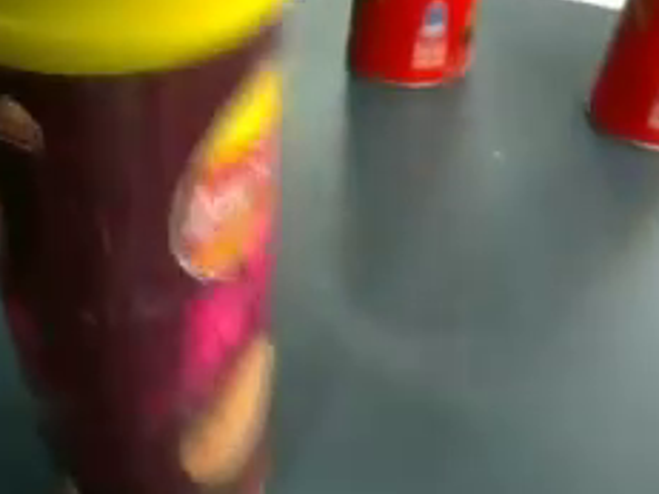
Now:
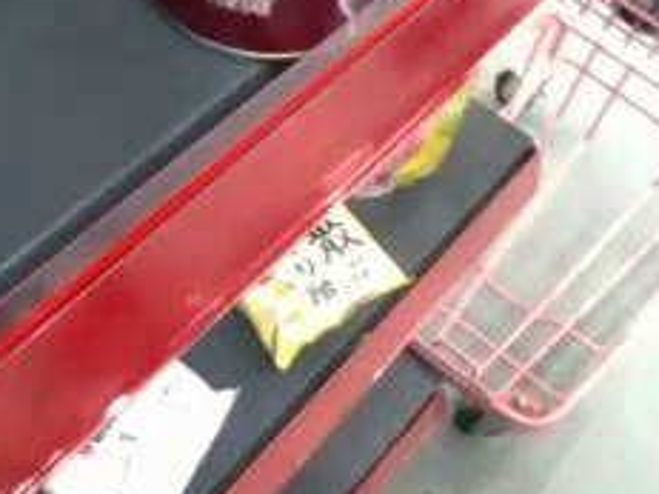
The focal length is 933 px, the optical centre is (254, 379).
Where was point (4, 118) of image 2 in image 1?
out of view
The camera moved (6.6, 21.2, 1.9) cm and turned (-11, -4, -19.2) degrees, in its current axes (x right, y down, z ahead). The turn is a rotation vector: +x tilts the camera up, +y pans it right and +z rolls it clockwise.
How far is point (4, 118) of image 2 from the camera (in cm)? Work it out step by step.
Same point in image 1: out of view, so can't triangulate
Depth by eye ≈ 22.2 cm
